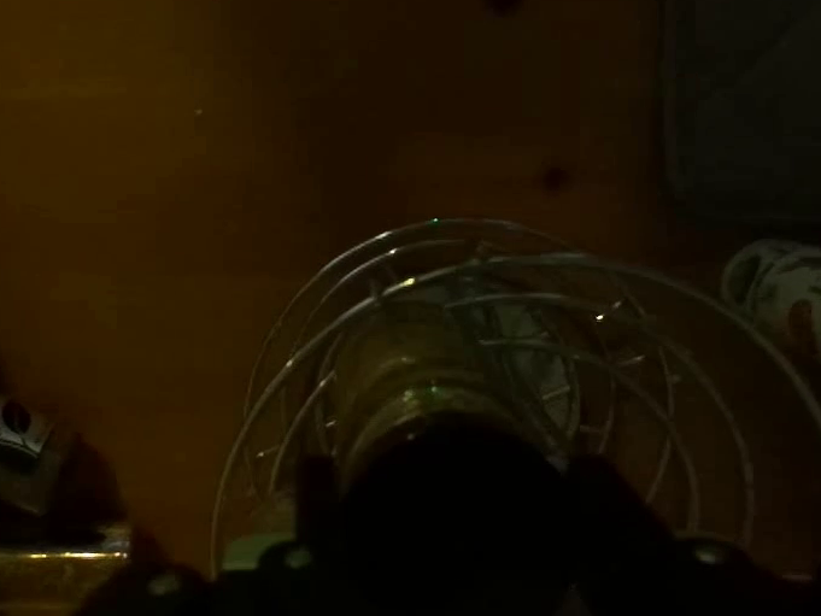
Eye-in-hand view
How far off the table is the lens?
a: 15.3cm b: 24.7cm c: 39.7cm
c
